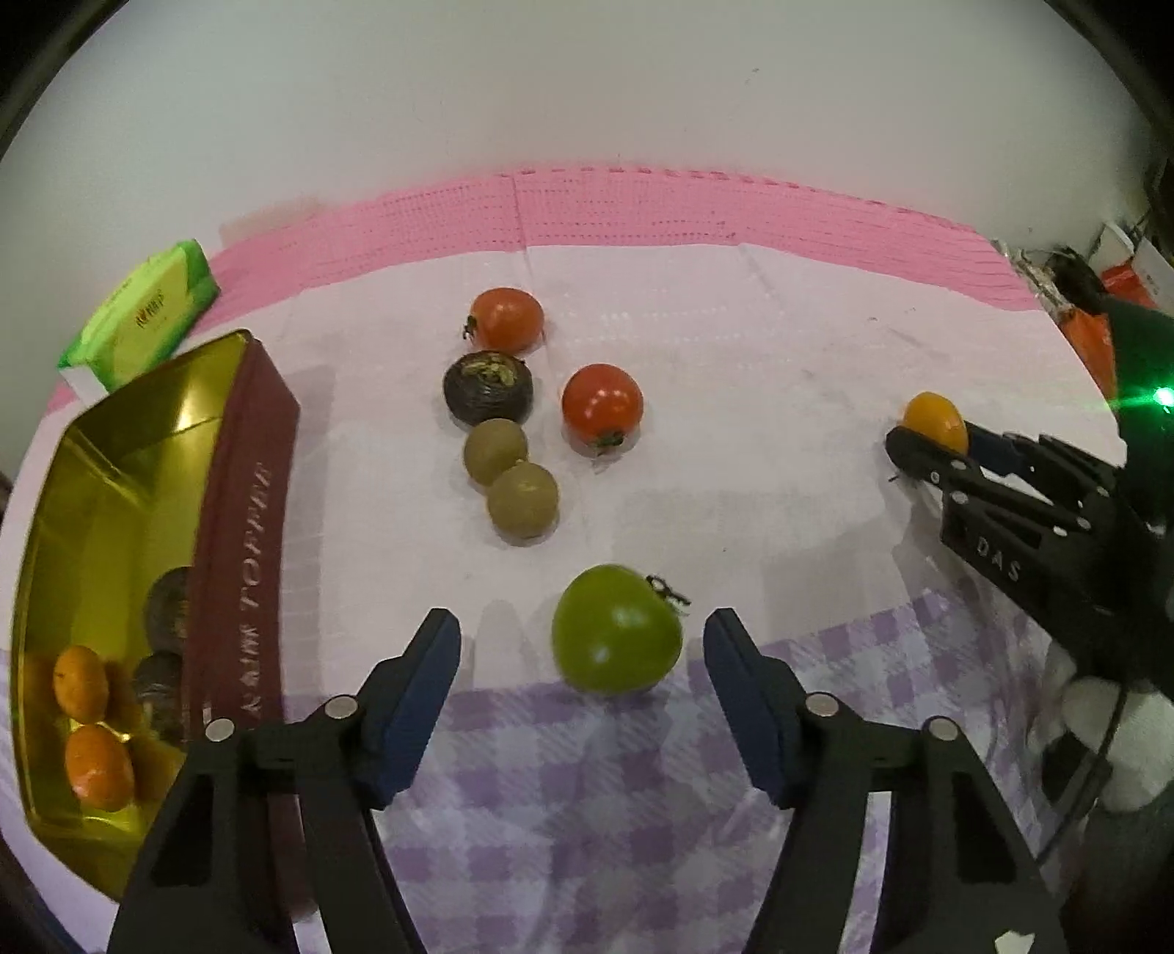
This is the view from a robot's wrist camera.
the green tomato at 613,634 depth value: 4.4 in
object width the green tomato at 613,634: 1.4 in
